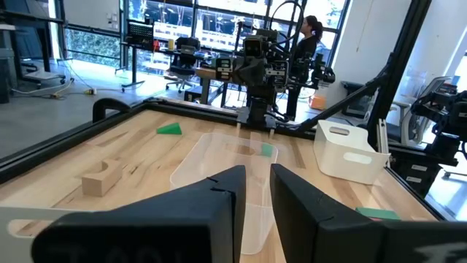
end effector lateral offset to the pale wooden block at <98, 182>:
left by 21 centimeters
wrist image vertical delta from the gripper axis to the pale wooden block at <98, 182>:
down by 13 centimeters
the pale wooden block at <98, 182> depth estimate:
35 centimeters
